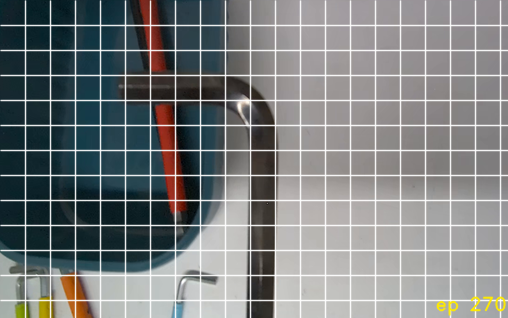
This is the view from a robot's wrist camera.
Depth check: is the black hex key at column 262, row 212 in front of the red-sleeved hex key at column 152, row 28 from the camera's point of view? Yes
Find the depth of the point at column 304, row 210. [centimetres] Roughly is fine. Judging by eye, the point at column 304, row 210 is 23 centimeters from the camera.
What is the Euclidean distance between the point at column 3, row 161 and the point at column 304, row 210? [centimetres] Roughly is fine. From the point at column 3, row 161 to the point at column 304, row 210 it is 22 centimeters.
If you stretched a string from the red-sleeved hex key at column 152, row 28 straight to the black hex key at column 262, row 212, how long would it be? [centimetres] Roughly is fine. Straight-line distance, the red-sleeved hex key at column 152, row 28 to the black hex key at column 262, row 212: 22 centimeters.
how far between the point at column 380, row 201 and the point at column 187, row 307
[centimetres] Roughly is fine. The distance separating the point at column 380, row 201 and the point at column 187, row 307 is roughly 16 centimeters.
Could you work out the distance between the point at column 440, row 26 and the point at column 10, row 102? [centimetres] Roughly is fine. Going straight from the point at column 440, row 26 to the point at column 10, row 102 covers 32 centimeters.
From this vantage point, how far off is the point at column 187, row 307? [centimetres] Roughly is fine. The z-distance from the camera to the point at column 187, row 307 is 24 centimeters.
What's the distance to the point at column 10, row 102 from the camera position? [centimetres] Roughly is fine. Judging by eye, the point at column 10, row 102 is 23 centimeters from the camera.
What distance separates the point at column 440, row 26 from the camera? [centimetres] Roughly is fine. The distance from the camera to the point at column 440, row 26 comes out to 24 centimeters.
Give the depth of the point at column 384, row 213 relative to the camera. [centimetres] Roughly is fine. From the viewpoint of this photo, the point at column 384, row 213 is 23 centimeters away.
